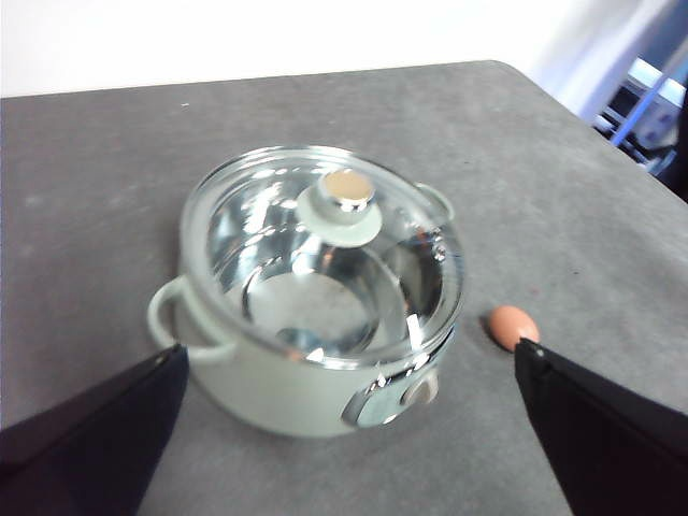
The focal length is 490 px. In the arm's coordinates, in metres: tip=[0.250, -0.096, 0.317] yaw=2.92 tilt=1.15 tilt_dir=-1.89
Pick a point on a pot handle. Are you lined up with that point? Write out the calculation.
Pot handle: pixel (170, 290)
Going straight down, the gripper lands: below the picture
Gap right in the picture ≈ -0.095 m
Gap up in the picture ≈ 0.160 m
Picture right, in the arm's axes = (cos(yaw), sin(yaw)) = (cos(2.92), sin(2.92)) = (-0.976, 0.220)
Picture up, in the arm's axes = (-sin(yaw), cos(yaw)) = (-0.220, -0.976)
Move = gap right · picture right + gap up · picture up = -0.095 · (-0.976, 0.220) + 0.160 · (-0.220, -0.976) = (0.058, -0.177) m
Goal = tip + move = (0.250, -0.096) + (0.058, -0.177) = (0.308, -0.273) m
Length of the move = √(0.058² + (-0.177)²) = 0.186 m
Lined up (within 0.02 m)? 0.186 ≥ 0.02, so no
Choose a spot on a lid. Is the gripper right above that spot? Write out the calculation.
Lid: pixel (304, 285)
Going straight down, the gripper lands: below the picture
Gap right in the picture ≈ 0.011 m
Gap up in the picture ≈ 0.266 m
Picture right, in the arm's axes = (cos(yaw), sin(yaw)) = (cos(2.92), sin(2.92)) = (-0.976, 0.220)
Picture up, in the arm's axes = (-sin(yaw), cos(yaw)) = (-0.220, -0.976)
Move = gap right · picture right + gap up · picture up = 0.011 · (-0.976, 0.220) + 0.266 · (-0.220, -0.976) = (-0.069, -0.257) m
Goal = tip + move = (0.250, -0.096) + (-0.069, -0.257) = (0.181, -0.353) m
Length of the move = √((-0.069)² + (-0.257)²) = 0.266 m
Lined up (within 0.02 m)? 0.266 ≥ 0.02, so no
